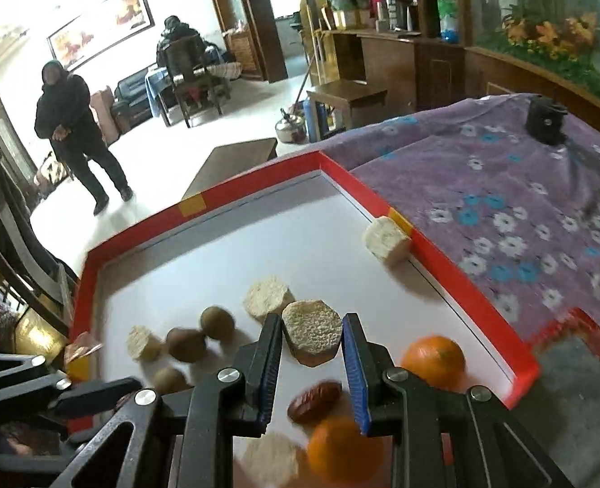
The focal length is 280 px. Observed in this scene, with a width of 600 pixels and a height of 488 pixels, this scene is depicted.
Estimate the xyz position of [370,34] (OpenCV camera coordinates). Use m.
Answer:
(0.371, -1.141, 1.153)

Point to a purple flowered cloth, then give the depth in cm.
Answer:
(529, 211), 19.6 cm

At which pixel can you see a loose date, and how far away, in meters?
[315, 401], 0.119 meters

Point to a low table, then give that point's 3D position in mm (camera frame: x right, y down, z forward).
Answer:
(237, 157), at (-218, -299, 913)

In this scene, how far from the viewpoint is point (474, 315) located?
136 millimetres

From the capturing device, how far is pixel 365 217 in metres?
0.220

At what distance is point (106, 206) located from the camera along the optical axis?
1980 mm

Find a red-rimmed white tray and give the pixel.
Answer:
(448, 274)

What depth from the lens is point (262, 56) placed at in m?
2.959

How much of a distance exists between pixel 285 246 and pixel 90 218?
253.3cm

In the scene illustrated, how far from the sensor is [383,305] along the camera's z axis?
6.47 inches

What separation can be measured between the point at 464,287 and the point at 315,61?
2.135 m

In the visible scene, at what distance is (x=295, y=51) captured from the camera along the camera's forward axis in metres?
3.458

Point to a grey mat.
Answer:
[588,419]

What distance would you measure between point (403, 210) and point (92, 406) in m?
0.265

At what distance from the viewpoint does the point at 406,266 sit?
181 millimetres

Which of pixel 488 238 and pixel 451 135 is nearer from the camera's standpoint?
pixel 488 238

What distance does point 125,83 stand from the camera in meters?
3.197

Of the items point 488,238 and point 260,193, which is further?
point 260,193

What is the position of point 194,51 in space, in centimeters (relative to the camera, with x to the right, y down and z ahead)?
(-108.1, -196.1, 217.4)

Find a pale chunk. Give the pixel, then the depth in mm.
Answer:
(312, 332), 111 mm

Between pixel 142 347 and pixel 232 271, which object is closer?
pixel 142 347

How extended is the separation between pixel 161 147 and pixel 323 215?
2.876 metres
